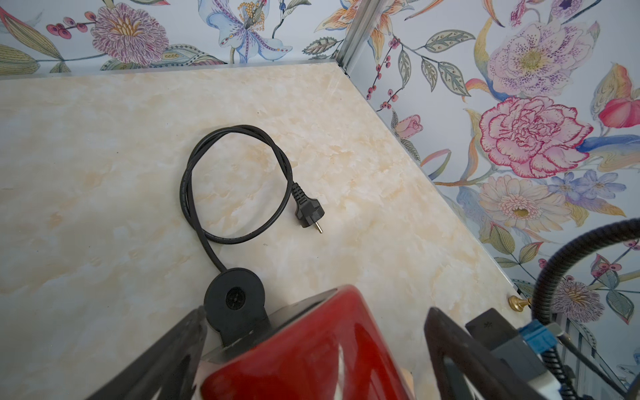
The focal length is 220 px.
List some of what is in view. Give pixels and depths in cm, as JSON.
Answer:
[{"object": "plug", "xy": [308, 215], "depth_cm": 30.4}, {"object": "small brass knob", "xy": [516, 303], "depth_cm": 39.8}]

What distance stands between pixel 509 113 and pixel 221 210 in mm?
521

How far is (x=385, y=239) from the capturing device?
1.194 feet

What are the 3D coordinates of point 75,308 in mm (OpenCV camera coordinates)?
(-210, 92, 195)

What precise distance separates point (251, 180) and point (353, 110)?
0.29 m

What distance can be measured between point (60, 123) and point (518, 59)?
669mm

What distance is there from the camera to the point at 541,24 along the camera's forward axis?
1.157ft

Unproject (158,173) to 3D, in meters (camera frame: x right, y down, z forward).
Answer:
(-0.194, -0.025, 0.274)

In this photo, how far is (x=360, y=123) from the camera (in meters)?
0.49

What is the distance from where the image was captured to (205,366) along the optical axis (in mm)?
78

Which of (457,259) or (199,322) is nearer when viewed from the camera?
(199,322)

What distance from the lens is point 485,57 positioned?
415 millimetres

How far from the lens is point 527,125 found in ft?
1.32

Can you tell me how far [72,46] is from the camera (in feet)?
0.96

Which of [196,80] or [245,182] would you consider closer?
[245,182]

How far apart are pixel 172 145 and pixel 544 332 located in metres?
0.40

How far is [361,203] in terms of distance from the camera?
1.250 feet

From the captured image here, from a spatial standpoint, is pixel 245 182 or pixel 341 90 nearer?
pixel 245 182
